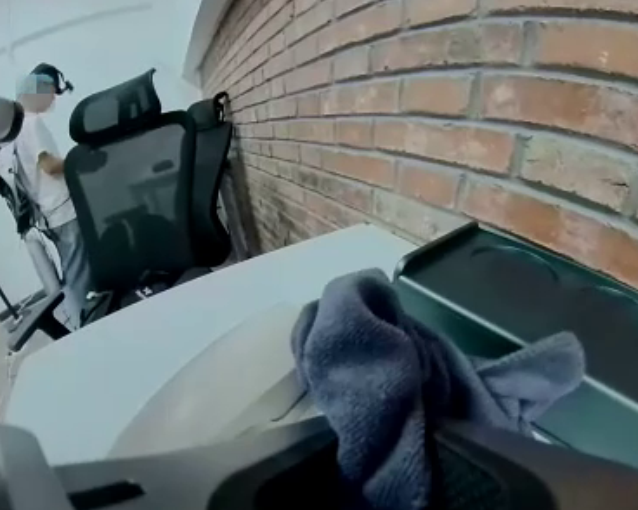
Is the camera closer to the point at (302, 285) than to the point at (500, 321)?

no

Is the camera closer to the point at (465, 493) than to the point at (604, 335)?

yes

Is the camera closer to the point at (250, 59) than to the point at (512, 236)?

no

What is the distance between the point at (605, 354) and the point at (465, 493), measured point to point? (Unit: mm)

142 millimetres

